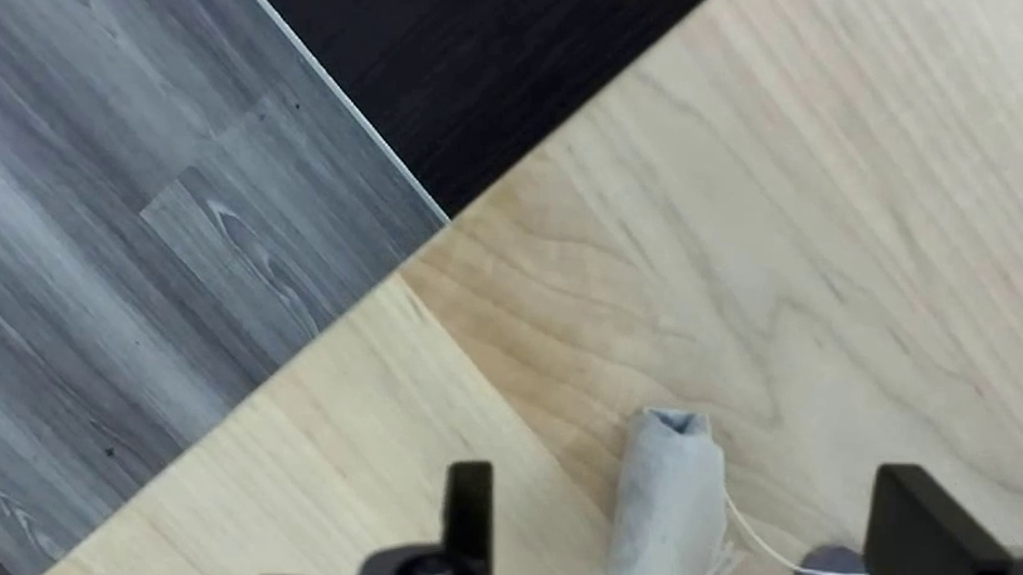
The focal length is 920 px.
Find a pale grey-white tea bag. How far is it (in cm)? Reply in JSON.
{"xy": [668, 541], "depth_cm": 19.5}
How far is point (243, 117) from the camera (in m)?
1.047
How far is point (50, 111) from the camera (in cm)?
105.3
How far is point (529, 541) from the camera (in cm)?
22.4
